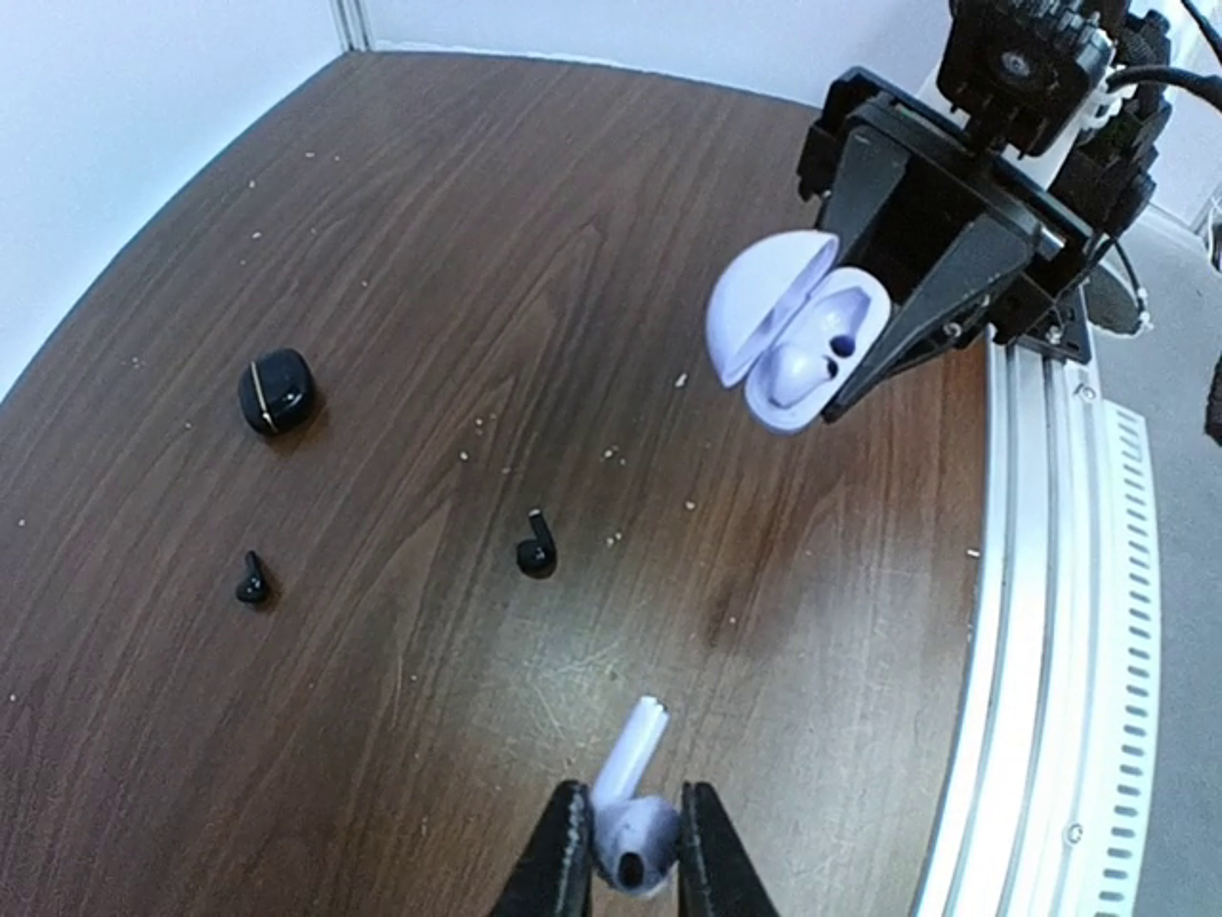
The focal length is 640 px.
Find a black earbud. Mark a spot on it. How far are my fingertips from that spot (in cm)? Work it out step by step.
Where the fingertips would meet: at (634, 811), depth ≈ 9.3 cm
Black earbud: at (537, 553), depth ≈ 29.2 cm
Ahead = object depth − fingertip depth = 29.2 − 9.3 = 19.9 cm
Right of the fingertips ≈ -4.2 cm
Down from the fingertips ≈ -1.8 cm
Distance = √(ahead² + right² + down²) = √(19.9² + (-4.2)² + (-1.8)²) = 20.4 cm
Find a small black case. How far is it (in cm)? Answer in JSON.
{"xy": [277, 383], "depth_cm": 32.6}
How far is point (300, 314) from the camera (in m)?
0.38
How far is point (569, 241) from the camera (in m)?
0.41
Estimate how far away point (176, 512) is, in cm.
31.1
